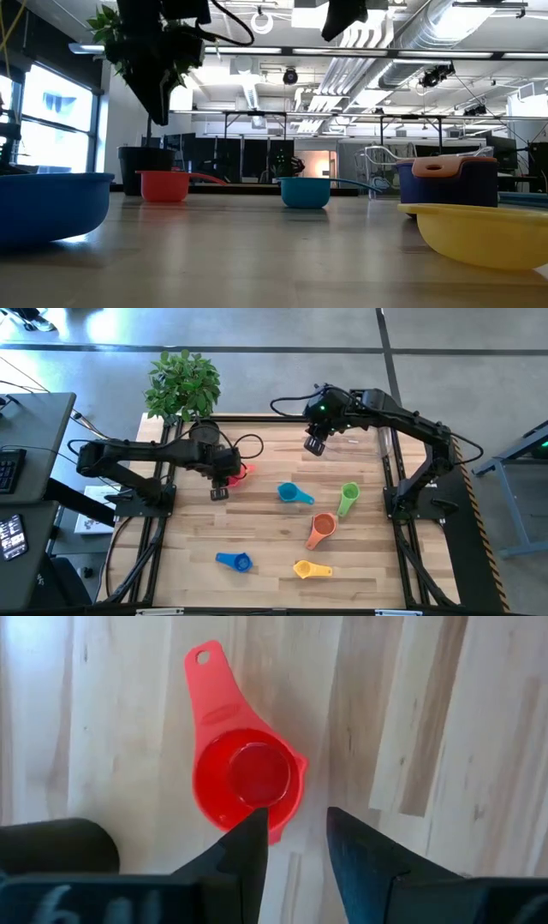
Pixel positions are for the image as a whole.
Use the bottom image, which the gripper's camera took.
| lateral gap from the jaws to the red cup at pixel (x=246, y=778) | Left by 3.4 centimetres. |
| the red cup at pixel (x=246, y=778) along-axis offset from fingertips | 11.7 centimetres. |
